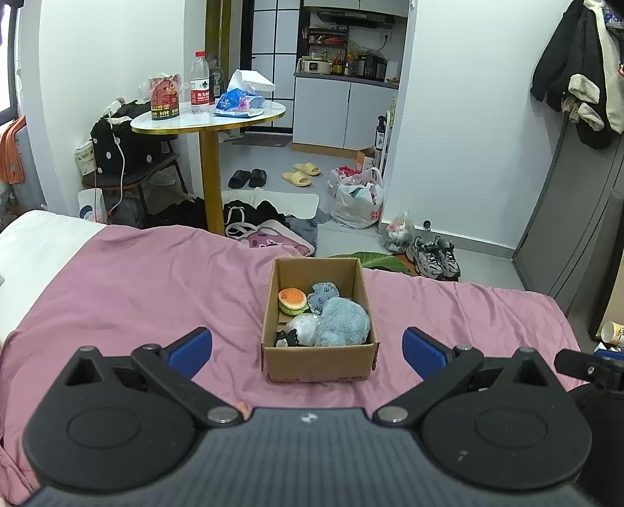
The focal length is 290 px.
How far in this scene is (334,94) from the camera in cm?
223.6

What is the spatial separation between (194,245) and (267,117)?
1.477 feet

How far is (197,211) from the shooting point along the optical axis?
53.38 inches

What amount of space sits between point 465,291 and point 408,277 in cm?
14.5

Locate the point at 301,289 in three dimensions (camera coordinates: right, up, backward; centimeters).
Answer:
(-1.1, -5.3, -55.7)

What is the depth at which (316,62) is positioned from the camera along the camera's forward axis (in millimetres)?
2085

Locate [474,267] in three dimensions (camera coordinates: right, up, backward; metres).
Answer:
(0.939, -0.034, -1.442)

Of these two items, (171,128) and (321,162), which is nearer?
(171,128)

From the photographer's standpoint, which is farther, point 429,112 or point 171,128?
point 429,112

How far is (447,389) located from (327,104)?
8.705ft

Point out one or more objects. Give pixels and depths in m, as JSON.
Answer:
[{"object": "small black-and-white toy", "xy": [286, 339], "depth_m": 0.438}, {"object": "pink bedspread", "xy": [137, 280], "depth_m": 0.564}, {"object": "cardboard box", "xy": [319, 360], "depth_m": 0.375}, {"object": "burger-shaped toy", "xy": [293, 301], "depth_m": 0.518}, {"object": "blue plush toy", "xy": [339, 320], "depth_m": 0.394}]

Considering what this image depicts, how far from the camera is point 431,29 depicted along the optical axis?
906 mm

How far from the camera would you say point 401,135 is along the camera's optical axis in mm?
1282

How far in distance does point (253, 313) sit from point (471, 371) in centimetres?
49.0

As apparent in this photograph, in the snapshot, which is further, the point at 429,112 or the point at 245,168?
the point at 245,168

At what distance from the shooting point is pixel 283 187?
1.999m

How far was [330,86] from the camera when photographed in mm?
2195

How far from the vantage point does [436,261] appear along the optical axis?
131.5 centimetres
